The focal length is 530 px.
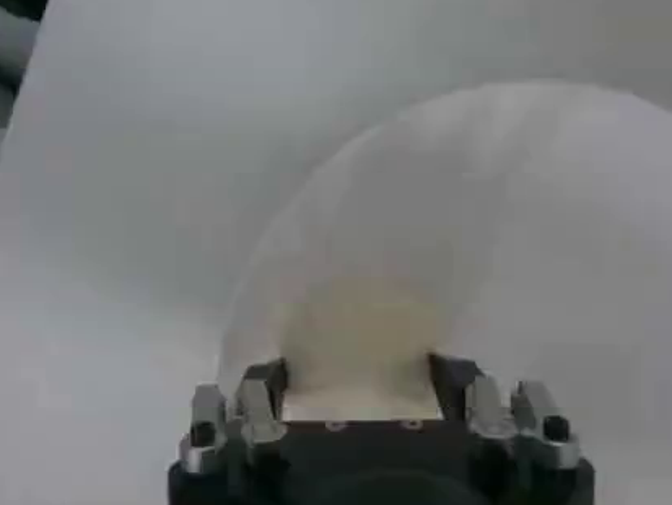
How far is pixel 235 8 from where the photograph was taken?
0.920ft

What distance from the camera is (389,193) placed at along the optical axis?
260 millimetres

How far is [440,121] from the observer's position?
0.838ft

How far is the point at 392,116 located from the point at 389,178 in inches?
1.58

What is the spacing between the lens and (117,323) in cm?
26.5

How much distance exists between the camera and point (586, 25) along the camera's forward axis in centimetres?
28.3

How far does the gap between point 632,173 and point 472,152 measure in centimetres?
7.9

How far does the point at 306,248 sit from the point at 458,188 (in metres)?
0.081

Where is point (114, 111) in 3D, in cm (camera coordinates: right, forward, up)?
(-11.5, 27.4, 7.3)

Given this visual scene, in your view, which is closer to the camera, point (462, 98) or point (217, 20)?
point (462, 98)

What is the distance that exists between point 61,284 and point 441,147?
202 mm

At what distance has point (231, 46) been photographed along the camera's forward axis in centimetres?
27.8

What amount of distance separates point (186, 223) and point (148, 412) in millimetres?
95

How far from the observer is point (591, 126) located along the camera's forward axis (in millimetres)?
256

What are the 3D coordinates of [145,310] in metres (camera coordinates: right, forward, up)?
(-0.095, 0.266, -0.029)

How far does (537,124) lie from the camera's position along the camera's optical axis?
257 millimetres

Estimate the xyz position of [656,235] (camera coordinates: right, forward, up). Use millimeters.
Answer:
(160, 262, 9)

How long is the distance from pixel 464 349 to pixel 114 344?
0.174 m

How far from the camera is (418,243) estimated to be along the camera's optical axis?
265mm

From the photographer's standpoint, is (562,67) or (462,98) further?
(562,67)
